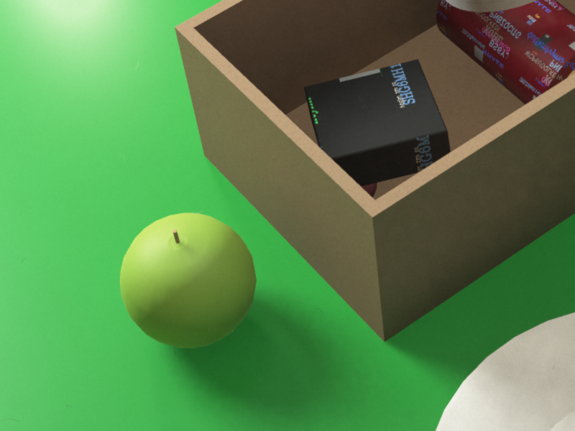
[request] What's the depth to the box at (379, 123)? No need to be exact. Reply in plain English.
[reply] Roughly 86 cm from the viewpoint.
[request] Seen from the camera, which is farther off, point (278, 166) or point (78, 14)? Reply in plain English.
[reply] The farther one is point (78, 14).
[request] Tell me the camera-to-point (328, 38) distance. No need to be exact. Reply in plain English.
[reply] About 94 cm from the camera.
